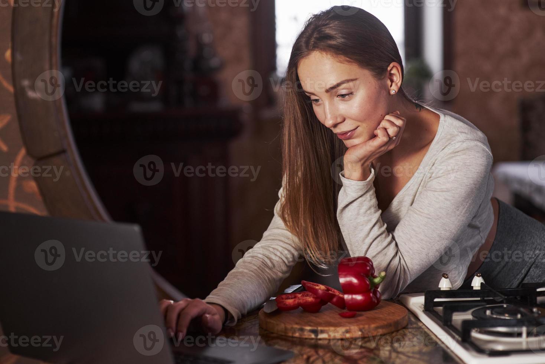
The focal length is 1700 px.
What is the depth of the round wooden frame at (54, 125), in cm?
286.1
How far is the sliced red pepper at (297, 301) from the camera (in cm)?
275.5
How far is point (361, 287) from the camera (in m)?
2.746
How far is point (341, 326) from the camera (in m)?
2.697
